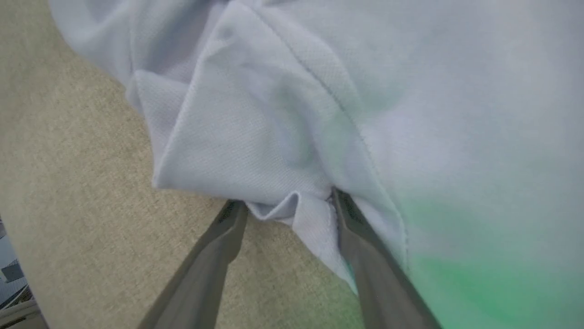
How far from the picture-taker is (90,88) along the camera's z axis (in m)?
0.107

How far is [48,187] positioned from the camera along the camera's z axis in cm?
10.3

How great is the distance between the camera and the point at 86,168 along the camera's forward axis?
0.331 ft

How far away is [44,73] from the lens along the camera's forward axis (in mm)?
109

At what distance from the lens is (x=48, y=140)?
0.104m
